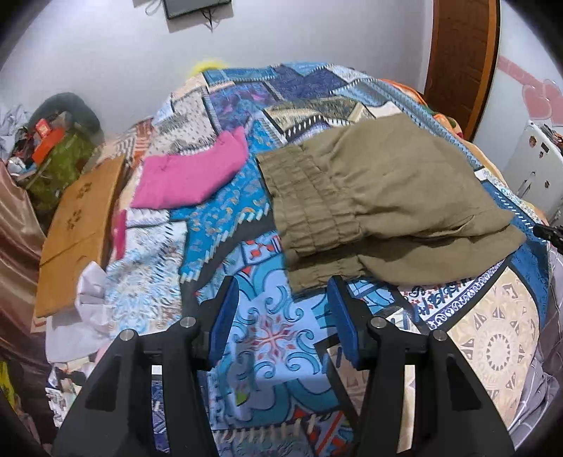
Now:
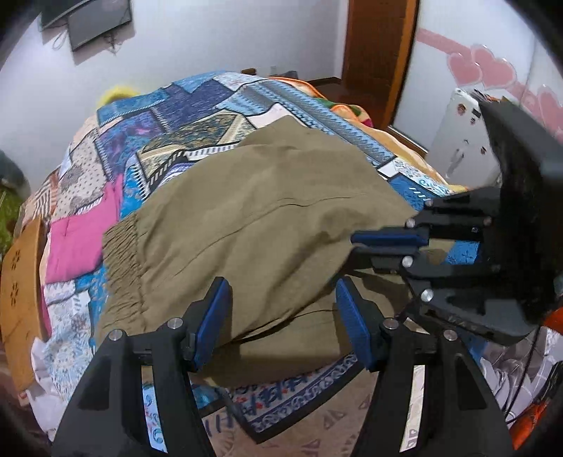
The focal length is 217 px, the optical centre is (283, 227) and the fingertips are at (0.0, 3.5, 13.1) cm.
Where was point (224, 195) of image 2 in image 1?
[388, 147]
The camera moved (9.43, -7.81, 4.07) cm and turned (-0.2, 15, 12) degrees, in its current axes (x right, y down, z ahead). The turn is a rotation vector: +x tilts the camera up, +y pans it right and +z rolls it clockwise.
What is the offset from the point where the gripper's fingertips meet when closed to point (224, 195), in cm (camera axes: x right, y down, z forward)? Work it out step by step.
In image 1: (388, 147)
Lens distortion: too large to triangulate
Estimated depth ≈ 17.6 cm
Right of the camera = (x − centre x) × depth ÷ focal length = (224 − 283) × 17.6 ÷ 217 = -4.8 cm
Down from the camera = (y − centre y) × depth ÷ focal length = (195 − 227) × 17.6 ÷ 217 = -2.6 cm
From the fingertips = (right, down, depth) − fingertips = (-4.8, -2.6, 17.6) − (0.0, 3.5, 13.1) = (-4.8, -6.1, 4.5) cm
Between the fingers? no
